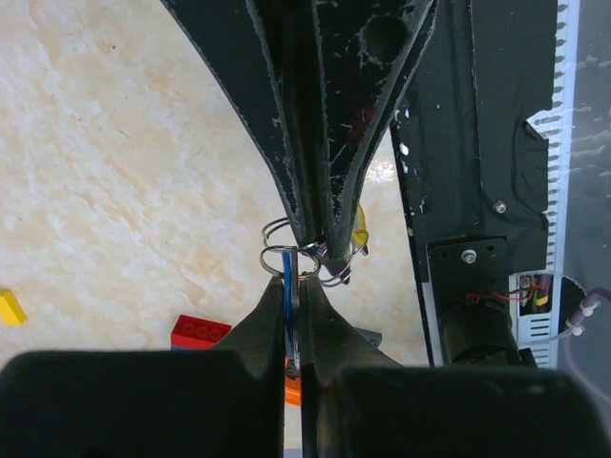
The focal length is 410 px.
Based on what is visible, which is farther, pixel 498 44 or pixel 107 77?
pixel 107 77

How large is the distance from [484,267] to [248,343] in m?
0.359

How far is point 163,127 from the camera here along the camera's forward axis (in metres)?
0.358

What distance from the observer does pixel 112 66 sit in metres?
0.334

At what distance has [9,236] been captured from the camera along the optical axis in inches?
17.75

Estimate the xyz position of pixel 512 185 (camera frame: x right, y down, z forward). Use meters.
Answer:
(0.171, -0.036, 0.345)

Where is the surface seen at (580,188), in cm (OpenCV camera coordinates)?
(22.6, -3.3, 34.1)

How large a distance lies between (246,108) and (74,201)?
0.394 m

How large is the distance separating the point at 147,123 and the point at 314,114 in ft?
1.020

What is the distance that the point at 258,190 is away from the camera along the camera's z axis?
0.382m

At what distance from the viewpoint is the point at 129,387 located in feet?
0.104

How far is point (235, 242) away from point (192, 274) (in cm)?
7.0

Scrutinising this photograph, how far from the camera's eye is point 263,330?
0.302 ft

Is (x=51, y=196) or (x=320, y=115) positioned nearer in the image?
(x=320, y=115)

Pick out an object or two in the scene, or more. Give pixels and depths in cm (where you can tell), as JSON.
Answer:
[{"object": "blue key", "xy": [286, 289], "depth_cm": 12.6}, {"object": "keyring", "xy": [279, 256]}]

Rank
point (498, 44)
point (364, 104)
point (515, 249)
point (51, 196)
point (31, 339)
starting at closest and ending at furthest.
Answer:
point (364, 104) → point (498, 44) → point (515, 249) → point (51, 196) → point (31, 339)

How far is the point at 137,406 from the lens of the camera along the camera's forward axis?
3.1 cm

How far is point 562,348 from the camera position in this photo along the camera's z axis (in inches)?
17.46
